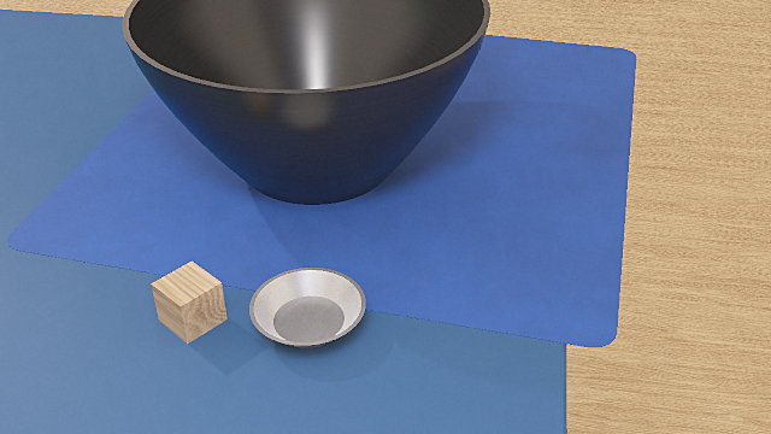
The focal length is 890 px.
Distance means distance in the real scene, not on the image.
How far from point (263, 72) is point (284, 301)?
8.1 inches
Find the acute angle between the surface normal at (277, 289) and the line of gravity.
48°
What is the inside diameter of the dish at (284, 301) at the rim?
2.2 inches
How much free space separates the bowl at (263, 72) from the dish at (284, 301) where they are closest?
2.2 inches
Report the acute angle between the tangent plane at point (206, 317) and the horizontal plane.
90°
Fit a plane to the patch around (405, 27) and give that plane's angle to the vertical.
27°
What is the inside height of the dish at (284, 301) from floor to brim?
0.4 inches
